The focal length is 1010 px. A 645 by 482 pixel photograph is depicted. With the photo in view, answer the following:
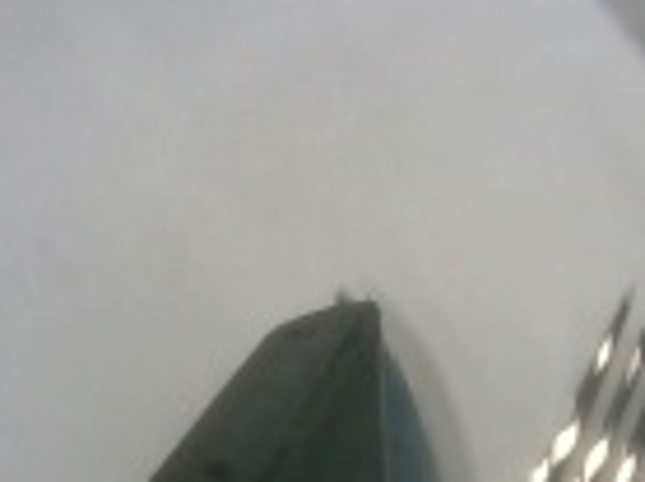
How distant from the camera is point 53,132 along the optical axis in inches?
9.72

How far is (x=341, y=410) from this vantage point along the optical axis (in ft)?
0.284

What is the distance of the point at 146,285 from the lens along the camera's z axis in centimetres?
22.6

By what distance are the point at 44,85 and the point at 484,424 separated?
130 millimetres

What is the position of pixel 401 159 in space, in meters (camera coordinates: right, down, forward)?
(0.018, -0.017, 0.219)

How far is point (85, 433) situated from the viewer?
21.8cm

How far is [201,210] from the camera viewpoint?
0.750 feet

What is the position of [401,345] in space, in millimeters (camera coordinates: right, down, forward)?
(16, 21, 204)

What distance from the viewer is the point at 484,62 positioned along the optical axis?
22.1 centimetres

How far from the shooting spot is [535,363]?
19.4 cm

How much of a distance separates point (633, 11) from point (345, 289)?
0.087 metres

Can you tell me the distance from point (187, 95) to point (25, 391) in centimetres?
7.3

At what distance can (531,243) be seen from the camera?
203 mm

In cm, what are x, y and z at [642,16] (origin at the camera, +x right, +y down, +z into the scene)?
(7.0, -4.9, 21.4)

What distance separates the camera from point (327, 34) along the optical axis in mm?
235
